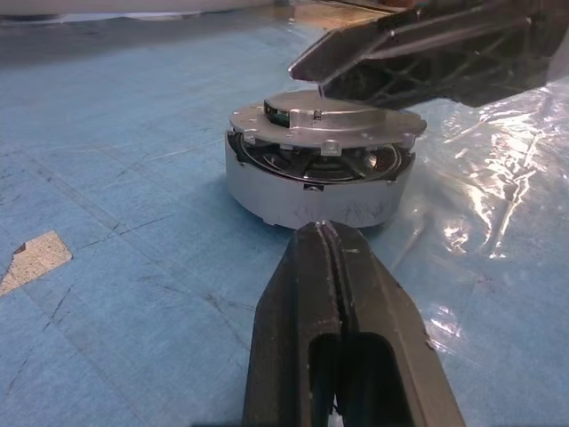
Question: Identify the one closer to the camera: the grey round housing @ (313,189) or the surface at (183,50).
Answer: the grey round housing @ (313,189)

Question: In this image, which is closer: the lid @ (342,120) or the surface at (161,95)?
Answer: the lid @ (342,120)

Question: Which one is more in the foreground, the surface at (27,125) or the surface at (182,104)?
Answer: the surface at (27,125)

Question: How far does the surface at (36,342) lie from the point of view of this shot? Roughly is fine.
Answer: 11 cm

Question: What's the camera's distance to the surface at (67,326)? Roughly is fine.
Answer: 12 cm

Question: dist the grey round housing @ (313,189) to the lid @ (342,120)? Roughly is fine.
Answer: 3 cm

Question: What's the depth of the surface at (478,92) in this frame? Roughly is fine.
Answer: 12 cm

